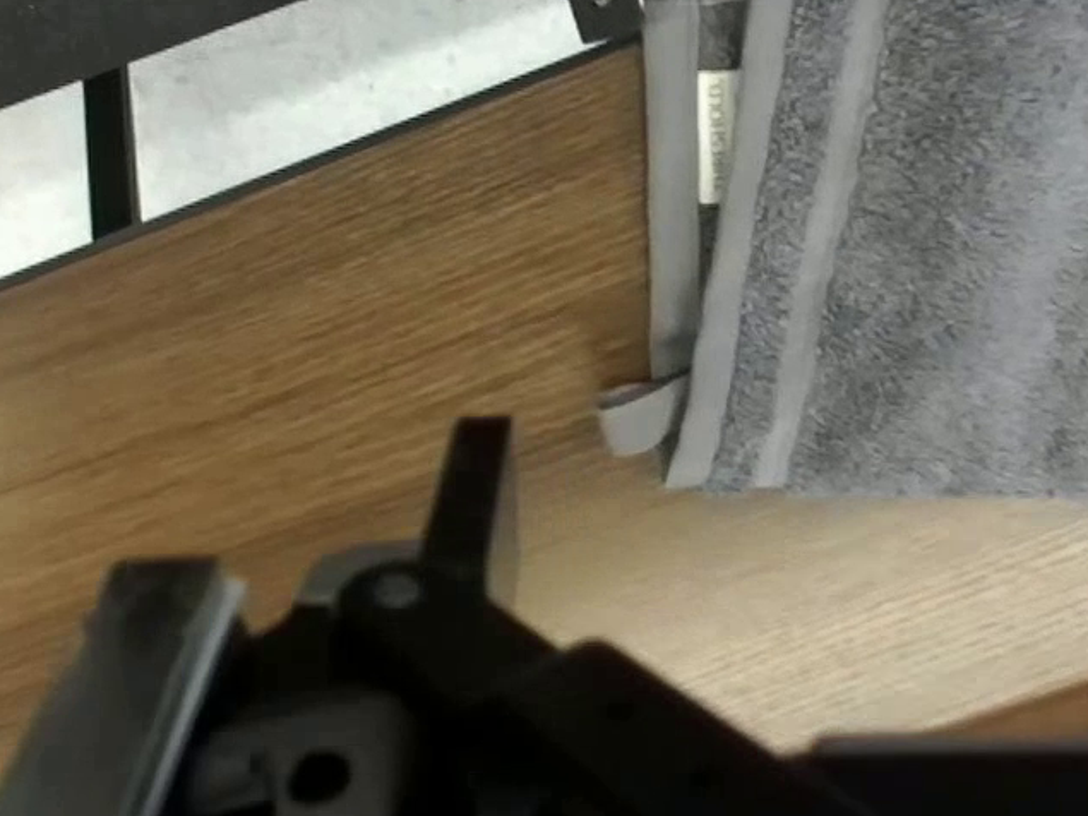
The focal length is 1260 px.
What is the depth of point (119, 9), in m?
0.336
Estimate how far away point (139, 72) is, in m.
0.999
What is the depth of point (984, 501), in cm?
42.0
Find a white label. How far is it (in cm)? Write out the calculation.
Location: (720, 83)
Edge pixels: (718, 71), (718, 203)
Apparent size = 203 - 71 = 132 px
Physical size ≈ 3.7 cm
Distance = focal length × physical size / apparent size = 1260 × 3.7 / 132 = 35.3 cm
